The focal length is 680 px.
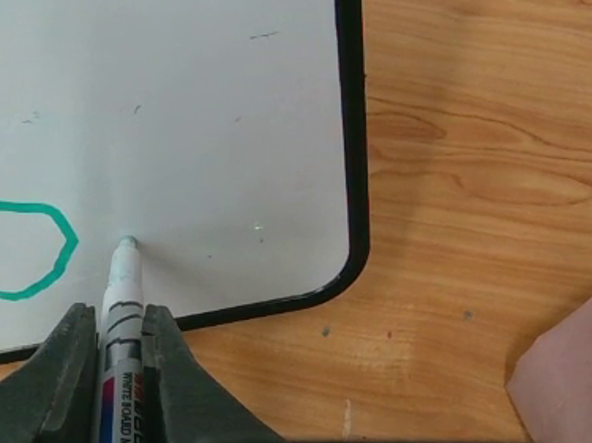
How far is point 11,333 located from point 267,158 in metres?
0.094

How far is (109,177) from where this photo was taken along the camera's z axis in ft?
0.556

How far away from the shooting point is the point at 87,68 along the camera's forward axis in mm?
153

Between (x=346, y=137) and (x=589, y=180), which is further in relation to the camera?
(x=589, y=180)

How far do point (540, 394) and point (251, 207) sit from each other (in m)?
0.105

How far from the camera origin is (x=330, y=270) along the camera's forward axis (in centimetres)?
20.4

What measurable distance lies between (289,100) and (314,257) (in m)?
0.051

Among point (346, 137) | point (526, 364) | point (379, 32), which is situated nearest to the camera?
point (346, 137)

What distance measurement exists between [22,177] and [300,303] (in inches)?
3.67

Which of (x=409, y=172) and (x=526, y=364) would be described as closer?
(x=526, y=364)

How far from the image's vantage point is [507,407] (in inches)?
8.92

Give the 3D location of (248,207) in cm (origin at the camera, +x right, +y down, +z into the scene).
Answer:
(-1.3, -0.4, 18.4)

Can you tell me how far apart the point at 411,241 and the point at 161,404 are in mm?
167

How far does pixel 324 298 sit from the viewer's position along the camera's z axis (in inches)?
8.46

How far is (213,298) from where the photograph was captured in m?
0.200

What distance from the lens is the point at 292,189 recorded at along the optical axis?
0.602 feet

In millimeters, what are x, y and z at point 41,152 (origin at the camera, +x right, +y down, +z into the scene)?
(-63, -18, 162)

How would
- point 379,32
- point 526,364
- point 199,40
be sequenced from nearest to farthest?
point 199,40 → point 526,364 → point 379,32

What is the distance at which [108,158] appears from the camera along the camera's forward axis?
0.547 feet

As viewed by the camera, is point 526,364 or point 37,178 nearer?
point 37,178

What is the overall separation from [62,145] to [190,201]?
0.037m

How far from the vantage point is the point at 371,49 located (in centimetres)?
27.3

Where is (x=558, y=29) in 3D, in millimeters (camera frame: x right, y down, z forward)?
(94, -71, 277)
